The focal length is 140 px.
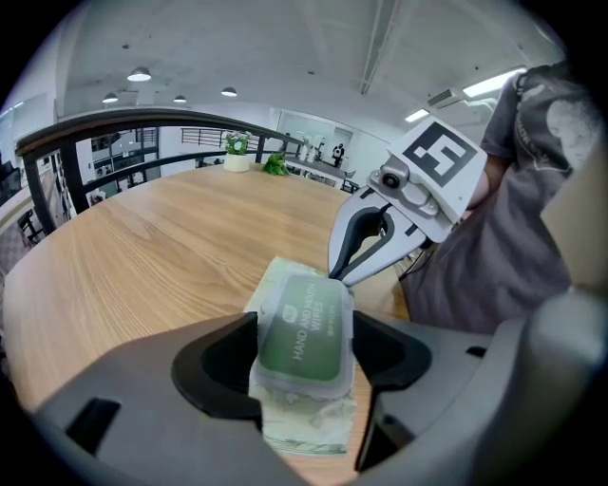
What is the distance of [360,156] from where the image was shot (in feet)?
14.45

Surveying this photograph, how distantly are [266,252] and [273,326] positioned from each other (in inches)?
6.46

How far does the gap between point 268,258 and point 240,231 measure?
8.8 cm

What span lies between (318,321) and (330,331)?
0.036 feet

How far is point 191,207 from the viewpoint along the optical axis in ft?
0.92

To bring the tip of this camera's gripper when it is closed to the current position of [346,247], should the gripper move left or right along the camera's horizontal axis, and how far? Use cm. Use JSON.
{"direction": "right", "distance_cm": 3.8}

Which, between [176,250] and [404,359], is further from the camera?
[176,250]

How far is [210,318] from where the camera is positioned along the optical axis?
0.13 metres

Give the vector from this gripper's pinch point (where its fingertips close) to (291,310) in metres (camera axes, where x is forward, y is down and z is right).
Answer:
(-0.013, -0.004, -0.017)

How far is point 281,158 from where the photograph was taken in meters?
0.69

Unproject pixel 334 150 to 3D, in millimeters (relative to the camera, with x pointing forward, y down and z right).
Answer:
(4510, -3259, 1124)

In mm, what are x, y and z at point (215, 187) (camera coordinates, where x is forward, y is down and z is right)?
(395, -173, -276)

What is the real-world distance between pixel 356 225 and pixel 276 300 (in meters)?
0.11

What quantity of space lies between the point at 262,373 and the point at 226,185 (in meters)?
0.51

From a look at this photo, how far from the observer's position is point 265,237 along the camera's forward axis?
0.27m

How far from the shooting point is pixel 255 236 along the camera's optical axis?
10.46 inches

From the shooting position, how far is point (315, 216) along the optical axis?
1.373 feet

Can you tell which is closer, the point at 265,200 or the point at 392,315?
the point at 392,315

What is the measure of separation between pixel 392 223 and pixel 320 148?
219.07 inches

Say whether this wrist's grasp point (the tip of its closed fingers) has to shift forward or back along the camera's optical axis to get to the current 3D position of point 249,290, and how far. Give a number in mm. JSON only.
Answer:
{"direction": "forward", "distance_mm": 64}

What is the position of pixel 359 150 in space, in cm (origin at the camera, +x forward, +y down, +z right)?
(431.4, -321.0, 196.8)

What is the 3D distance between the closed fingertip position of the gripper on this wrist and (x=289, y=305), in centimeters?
2.2

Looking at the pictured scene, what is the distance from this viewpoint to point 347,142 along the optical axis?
14.081 ft

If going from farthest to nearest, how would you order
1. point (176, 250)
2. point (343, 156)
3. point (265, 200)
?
point (343, 156) > point (265, 200) > point (176, 250)

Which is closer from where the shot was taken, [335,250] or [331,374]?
[331,374]

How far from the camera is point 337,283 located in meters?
0.13

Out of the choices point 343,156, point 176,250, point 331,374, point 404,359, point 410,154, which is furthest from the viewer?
point 343,156
